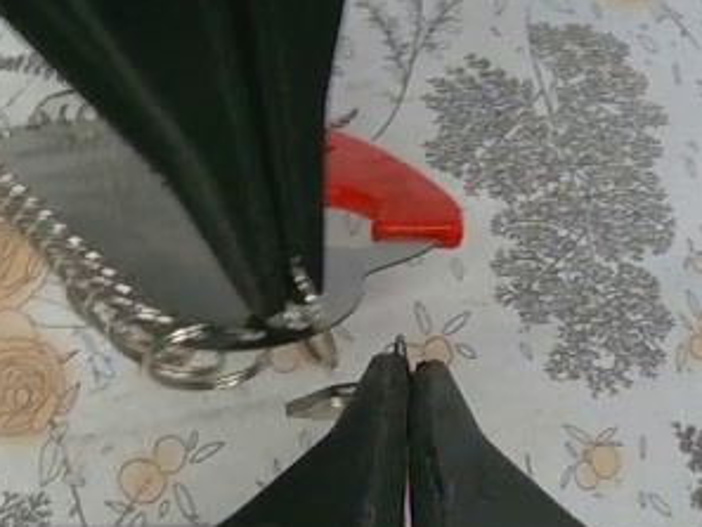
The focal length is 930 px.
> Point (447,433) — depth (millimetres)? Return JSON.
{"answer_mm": 108}
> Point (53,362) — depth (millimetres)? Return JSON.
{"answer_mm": 255}
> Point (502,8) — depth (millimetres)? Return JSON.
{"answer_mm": 318}
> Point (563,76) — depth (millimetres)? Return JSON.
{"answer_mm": 315}
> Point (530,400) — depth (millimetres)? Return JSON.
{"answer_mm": 277}
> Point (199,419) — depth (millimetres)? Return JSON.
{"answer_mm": 257}
